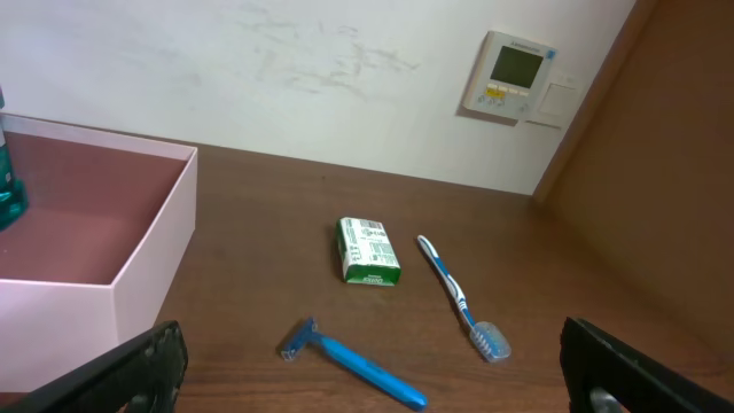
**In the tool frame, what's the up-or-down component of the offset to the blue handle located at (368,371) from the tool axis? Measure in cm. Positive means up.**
-16.2

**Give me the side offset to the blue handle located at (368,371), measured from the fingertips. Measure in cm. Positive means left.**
-0.3

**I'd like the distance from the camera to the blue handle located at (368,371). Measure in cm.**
28.3

